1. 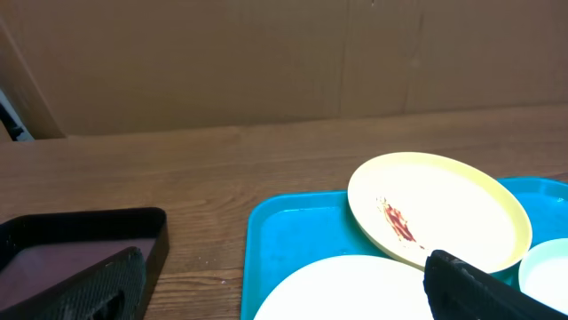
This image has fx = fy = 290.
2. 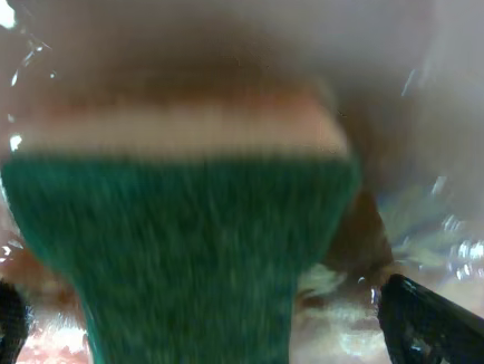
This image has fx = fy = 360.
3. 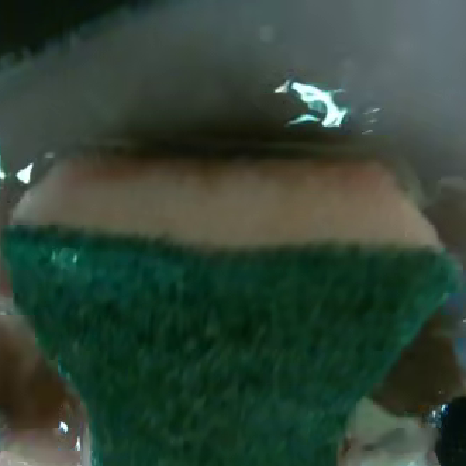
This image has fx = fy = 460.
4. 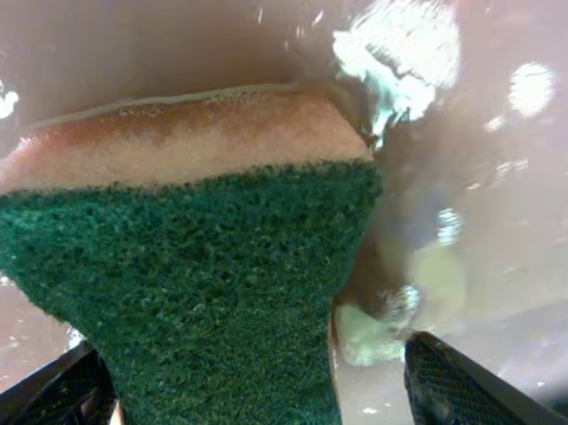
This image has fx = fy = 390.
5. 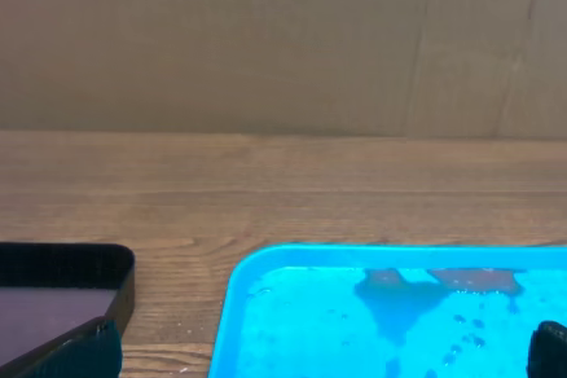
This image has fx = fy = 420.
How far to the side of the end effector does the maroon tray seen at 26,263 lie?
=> left: 22 cm
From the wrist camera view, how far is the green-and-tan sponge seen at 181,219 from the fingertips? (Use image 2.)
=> 4 cm
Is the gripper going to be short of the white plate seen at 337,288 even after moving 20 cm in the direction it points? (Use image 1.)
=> no
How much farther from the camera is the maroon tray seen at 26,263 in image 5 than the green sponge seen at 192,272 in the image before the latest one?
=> 25 cm
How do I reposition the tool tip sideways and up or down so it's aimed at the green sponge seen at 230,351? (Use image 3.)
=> right: 0 cm and up: 3 cm
